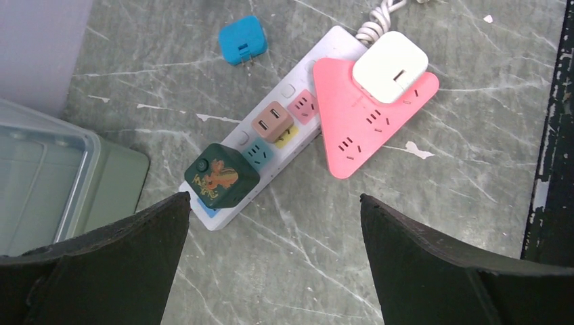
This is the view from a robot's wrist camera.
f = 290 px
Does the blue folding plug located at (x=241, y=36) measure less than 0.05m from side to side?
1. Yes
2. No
2
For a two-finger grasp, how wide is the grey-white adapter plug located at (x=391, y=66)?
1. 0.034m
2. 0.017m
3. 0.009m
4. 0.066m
4
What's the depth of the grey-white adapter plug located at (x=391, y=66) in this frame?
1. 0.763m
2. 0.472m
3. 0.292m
3
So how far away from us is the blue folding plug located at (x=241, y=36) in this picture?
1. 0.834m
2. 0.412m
2
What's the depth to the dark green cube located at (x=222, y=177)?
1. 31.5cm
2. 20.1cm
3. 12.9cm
1
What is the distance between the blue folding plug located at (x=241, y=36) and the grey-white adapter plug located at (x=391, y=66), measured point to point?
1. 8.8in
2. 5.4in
1
